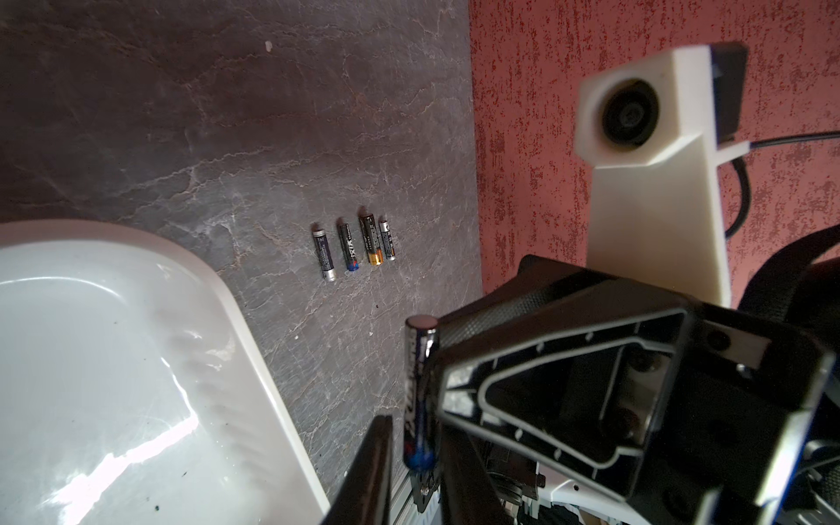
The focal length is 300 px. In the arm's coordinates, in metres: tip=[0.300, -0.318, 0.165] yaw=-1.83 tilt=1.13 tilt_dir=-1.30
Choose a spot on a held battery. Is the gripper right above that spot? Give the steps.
Held battery: at (418, 397)
Going straight down, the gripper lands at: (251, 377)
Error right in the image ≈ -0.012 m, ignoring height (the point only appears right of the landing spot because of the viewpoint)
Error up in the image ≈ 0.014 m, ignoring height (the point only appears below the landing spot because of the viewpoint)
Image right, in the arm's axes = (cos(yaw), sin(yaw)) = (cos(-1.83), sin(-1.83)) = (-0.256, -0.967)
Image up, in the arm's axes = (-sin(yaw), cos(yaw)) = (0.967, -0.256)
Move = error right · image right + error up · image up = -0.012 · (-0.256, -0.967) + 0.014 · (0.967, -0.256) = (0.017, 0.008) m
Target = tip + move = (0.300, -0.318) + (0.017, 0.008) = (0.317, -0.310) m
Length of the move = √(0.017² + 0.008²) = 0.019 m
Lined up (within 0.02 m)? 0.019 < 0.02, so yes
